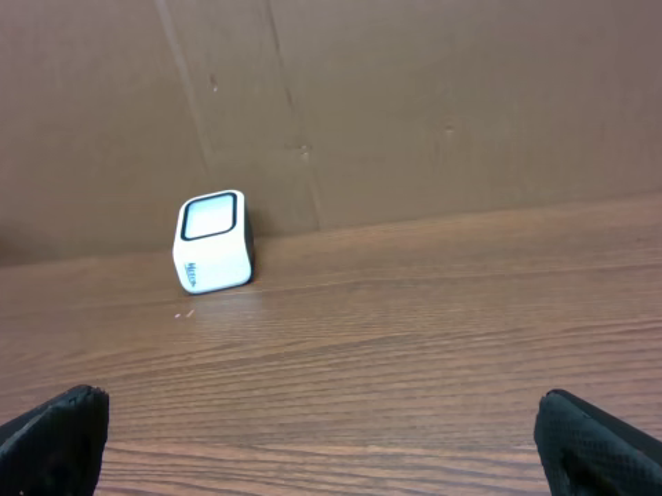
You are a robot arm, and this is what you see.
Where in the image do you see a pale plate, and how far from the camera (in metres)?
not found
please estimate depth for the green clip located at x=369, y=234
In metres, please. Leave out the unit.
no green clip visible
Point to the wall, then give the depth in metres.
x=440, y=95, 0.543 meters
